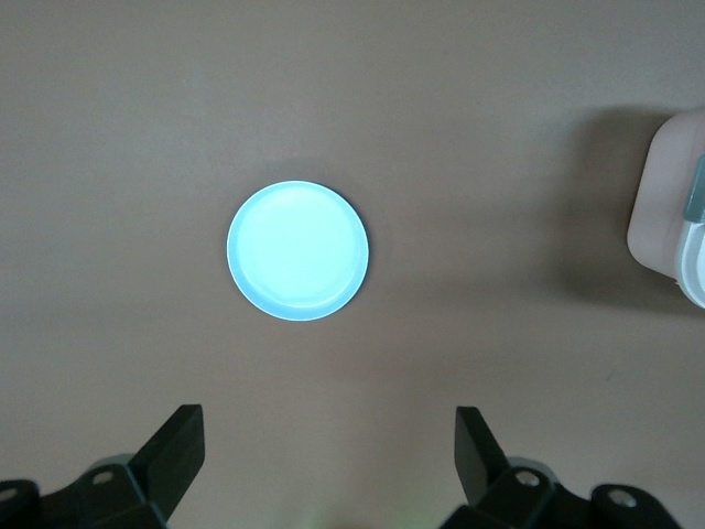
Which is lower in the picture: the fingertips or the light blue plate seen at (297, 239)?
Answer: the fingertips
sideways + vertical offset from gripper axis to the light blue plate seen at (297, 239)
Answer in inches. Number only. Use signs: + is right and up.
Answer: (-2.7, 2.6)
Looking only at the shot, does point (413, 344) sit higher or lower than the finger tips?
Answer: higher
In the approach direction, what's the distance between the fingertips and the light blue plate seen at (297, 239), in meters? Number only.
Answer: 0.412
